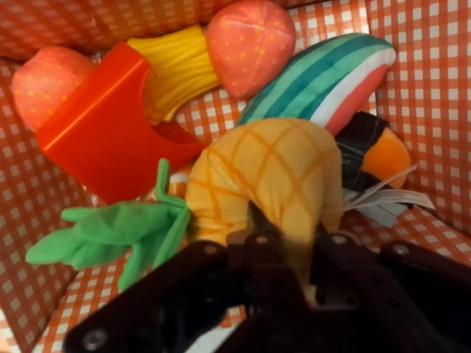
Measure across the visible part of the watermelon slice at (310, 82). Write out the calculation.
Actual size ≈ 4.5 cm
Edge pixels: (289, 61), (349, 120)
Size in the image = √((349 − 289)² + (120 − 61)²) = 84 px
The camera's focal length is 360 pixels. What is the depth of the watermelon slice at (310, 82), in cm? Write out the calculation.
Depth = focal length × actual size ÷ size in the image = 360 × 4.5 ÷ 84 = 19.3 cm
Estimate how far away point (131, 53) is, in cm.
17.9
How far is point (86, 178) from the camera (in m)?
0.19
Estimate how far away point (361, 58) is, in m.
0.19
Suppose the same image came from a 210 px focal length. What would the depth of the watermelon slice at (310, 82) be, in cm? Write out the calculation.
Depth = focal length × actual size ÷ size in the image = 210 × 4.5 ÷ 84 = 11.2 cm
